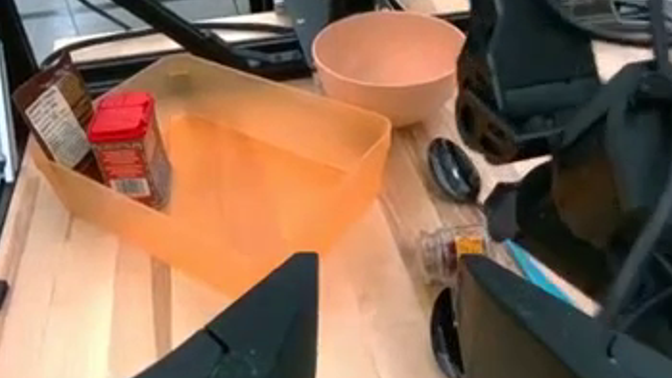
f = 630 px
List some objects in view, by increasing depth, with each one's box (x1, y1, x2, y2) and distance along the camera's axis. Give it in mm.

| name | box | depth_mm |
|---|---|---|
| red box | [88, 90, 171, 207] | 492 |
| clear plastic container | [31, 54, 390, 295] | 580 |

